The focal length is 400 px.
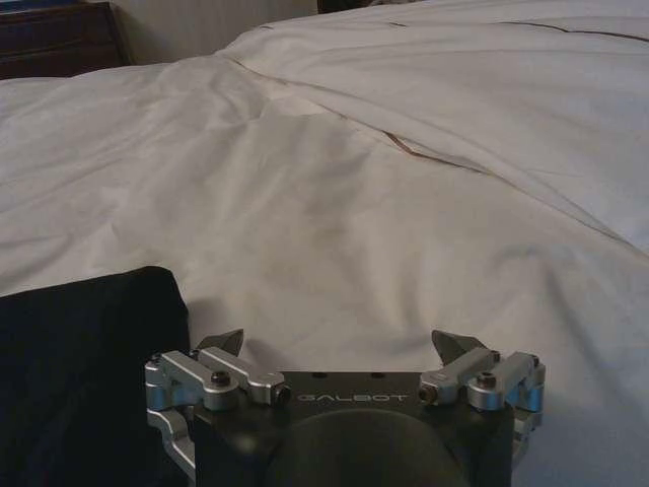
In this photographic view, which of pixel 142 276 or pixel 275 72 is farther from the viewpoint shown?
pixel 275 72

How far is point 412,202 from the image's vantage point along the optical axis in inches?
12.30

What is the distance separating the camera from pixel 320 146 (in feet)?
1.484

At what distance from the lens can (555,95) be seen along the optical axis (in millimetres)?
299

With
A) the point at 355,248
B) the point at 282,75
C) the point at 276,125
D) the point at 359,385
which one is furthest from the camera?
the point at 282,75

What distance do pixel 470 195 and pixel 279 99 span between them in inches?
22.40

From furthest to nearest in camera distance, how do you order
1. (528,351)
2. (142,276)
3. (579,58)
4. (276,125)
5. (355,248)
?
(276,125)
(579,58)
(355,248)
(142,276)
(528,351)

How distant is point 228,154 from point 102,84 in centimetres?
82.8

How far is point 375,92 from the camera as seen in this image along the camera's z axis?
437 millimetres

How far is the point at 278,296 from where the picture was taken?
249 mm

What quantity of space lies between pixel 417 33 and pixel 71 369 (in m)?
0.535

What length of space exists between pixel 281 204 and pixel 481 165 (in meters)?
0.164

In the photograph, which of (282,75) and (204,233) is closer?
(204,233)

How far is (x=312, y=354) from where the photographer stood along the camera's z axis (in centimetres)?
21.1

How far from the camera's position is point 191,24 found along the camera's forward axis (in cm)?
305.6

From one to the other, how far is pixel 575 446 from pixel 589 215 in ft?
0.463

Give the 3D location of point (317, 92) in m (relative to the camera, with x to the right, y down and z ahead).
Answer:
(-0.004, -0.235, 0.606)

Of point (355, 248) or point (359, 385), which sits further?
point (355, 248)

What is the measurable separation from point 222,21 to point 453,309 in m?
3.529

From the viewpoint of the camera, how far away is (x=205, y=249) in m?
0.307

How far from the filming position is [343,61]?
0.543m

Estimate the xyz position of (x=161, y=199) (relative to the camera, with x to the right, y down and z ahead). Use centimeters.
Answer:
(-15.3, -4.5, 38.1)

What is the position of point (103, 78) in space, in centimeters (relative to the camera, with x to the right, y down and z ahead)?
(-62.5, -48.4, 113.3)
